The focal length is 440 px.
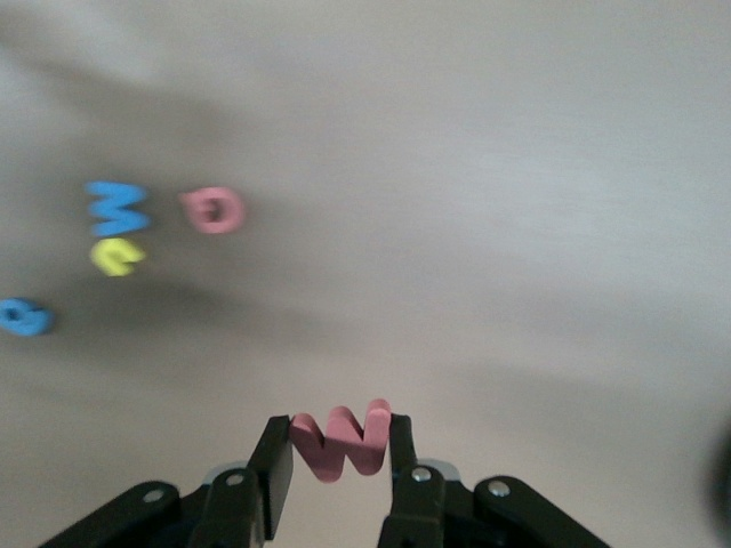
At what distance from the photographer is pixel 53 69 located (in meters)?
0.299

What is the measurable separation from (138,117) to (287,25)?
12.0cm

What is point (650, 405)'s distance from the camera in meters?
0.341

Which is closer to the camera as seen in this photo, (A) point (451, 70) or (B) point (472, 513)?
(B) point (472, 513)

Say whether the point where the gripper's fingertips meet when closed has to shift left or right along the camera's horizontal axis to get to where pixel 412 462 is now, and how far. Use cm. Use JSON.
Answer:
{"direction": "right", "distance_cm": 2.3}

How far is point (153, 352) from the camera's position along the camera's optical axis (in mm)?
334

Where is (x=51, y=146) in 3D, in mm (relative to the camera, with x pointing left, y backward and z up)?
(222, -308, 91)

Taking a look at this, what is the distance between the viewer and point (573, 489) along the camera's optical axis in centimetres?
35.4

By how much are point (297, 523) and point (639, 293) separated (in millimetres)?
324

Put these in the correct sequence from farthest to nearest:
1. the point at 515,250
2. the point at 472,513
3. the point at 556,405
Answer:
the point at 556,405, the point at 515,250, the point at 472,513

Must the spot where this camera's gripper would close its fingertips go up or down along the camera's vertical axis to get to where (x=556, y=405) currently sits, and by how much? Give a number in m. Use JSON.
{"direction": "down", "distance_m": 0.041}

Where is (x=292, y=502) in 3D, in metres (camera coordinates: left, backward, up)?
(0.061, -0.358, -0.185)

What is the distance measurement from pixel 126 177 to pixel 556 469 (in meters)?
0.396

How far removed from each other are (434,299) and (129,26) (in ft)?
0.923

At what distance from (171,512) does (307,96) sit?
0.266m

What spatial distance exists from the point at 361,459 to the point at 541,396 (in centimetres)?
23.7

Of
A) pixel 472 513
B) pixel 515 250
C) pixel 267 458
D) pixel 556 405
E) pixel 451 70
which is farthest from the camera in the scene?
pixel 556 405

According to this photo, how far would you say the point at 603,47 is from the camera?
11.62 inches

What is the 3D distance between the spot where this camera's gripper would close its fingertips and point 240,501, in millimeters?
63

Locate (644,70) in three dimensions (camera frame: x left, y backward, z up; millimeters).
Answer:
(-188, -298, 140)

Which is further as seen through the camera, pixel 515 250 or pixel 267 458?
pixel 515 250

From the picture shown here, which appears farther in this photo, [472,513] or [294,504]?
[294,504]

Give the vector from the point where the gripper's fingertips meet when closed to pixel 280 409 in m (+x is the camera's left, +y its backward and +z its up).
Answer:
(0.057, -0.179, -0.044)

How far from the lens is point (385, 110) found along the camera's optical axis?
11.93 inches

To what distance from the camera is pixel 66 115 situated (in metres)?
0.304

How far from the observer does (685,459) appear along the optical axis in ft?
1.144

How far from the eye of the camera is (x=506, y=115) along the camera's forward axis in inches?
11.95
